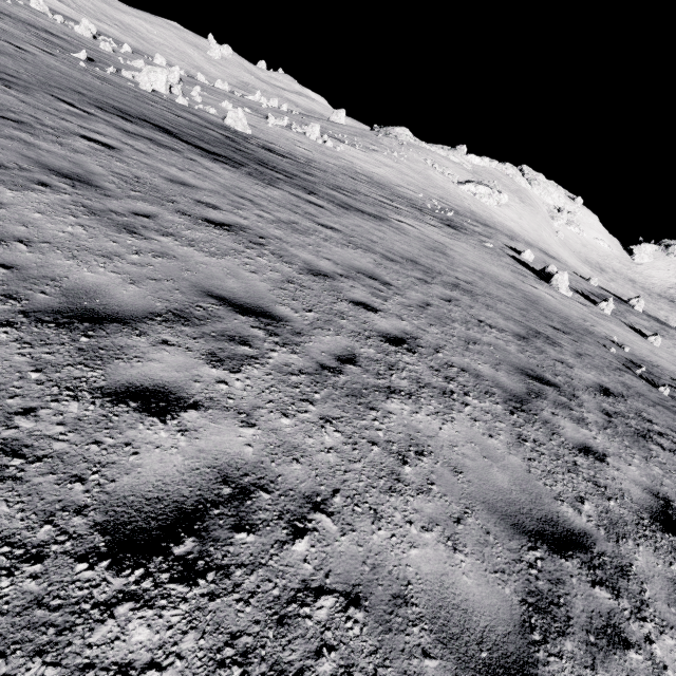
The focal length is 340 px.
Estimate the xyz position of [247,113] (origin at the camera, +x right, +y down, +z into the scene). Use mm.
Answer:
(-8717, -21665, 32625)

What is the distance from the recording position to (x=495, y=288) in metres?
13.7

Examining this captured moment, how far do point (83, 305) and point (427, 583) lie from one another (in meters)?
3.73

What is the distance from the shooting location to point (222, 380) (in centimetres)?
313

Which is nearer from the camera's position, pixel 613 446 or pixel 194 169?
pixel 613 446

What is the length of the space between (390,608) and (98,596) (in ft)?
5.34

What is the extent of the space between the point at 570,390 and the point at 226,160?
12924 mm

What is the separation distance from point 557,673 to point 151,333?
4.08m

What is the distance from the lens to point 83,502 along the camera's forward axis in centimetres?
192

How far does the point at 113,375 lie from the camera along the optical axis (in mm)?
2693

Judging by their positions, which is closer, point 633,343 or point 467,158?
point 633,343

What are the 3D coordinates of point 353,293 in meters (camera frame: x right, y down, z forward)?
(0.29, -0.85, 6.42)

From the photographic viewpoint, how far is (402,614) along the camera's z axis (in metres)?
2.13

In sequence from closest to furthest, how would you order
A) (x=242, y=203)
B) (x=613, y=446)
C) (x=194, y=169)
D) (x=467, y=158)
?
(x=613, y=446)
(x=242, y=203)
(x=194, y=169)
(x=467, y=158)

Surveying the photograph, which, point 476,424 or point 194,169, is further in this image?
point 194,169

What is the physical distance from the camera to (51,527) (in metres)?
1.77

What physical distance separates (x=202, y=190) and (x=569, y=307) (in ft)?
62.7

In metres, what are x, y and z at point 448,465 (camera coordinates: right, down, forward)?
(1.13, 1.30, 3.46)

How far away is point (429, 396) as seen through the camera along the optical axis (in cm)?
441

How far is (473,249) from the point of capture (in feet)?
70.2

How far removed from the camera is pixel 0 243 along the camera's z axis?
3453 mm

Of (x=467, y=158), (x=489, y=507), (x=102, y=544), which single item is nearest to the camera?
(x=102, y=544)

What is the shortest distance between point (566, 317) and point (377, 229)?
9.64 m
